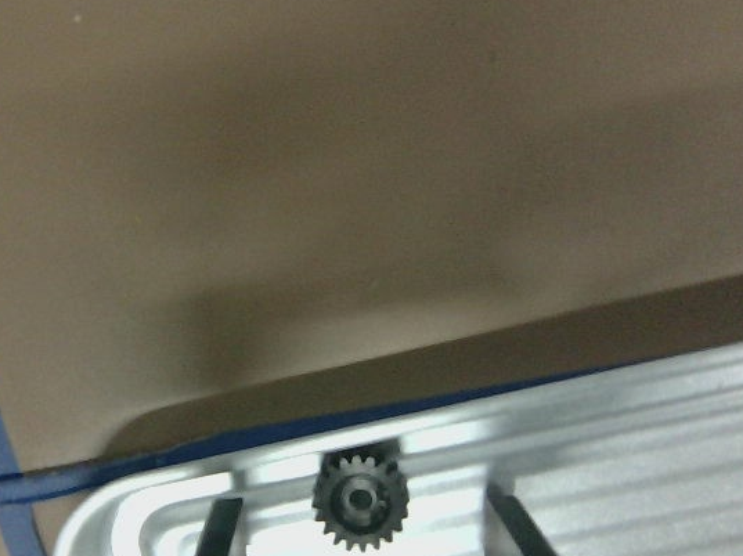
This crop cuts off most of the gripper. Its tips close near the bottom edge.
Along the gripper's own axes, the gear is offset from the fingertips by 0.2 cm left, 1.6 cm up and 1.4 cm back.
